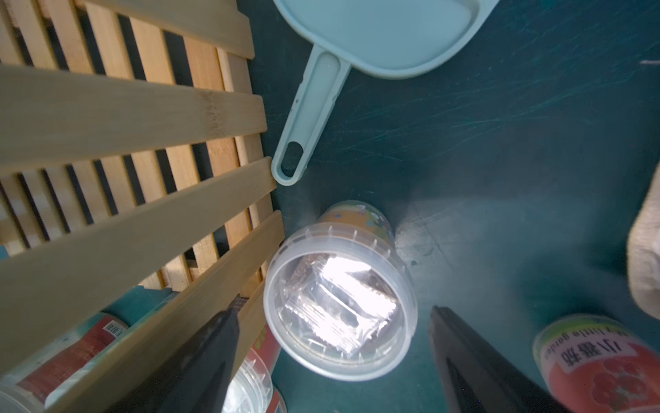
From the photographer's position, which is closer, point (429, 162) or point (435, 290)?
point (429, 162)

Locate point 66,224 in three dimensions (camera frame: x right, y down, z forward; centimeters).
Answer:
(-23.4, 2.6, 20.4)

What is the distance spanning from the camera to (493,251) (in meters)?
0.143

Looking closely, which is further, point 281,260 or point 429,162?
point 429,162

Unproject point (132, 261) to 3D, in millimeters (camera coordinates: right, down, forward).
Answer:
(-60, 19, 70)

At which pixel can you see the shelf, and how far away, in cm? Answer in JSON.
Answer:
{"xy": [143, 118], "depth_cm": 7.5}

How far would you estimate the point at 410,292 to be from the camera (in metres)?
0.095

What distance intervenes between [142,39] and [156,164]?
0.233ft

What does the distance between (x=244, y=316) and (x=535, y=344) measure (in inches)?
7.36

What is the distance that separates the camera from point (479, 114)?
0.126 meters

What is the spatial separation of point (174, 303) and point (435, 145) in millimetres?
145

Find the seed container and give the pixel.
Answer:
[339,303]

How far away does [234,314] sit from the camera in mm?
100

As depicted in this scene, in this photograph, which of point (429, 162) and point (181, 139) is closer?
point (181, 139)

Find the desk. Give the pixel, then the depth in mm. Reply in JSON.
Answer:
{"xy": [500, 160], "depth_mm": 129}

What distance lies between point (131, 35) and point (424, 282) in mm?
240

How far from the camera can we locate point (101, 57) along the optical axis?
0.151 meters

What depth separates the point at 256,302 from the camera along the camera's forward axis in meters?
0.137

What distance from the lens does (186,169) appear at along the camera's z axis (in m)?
0.154

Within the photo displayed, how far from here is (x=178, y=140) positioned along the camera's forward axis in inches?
3.50
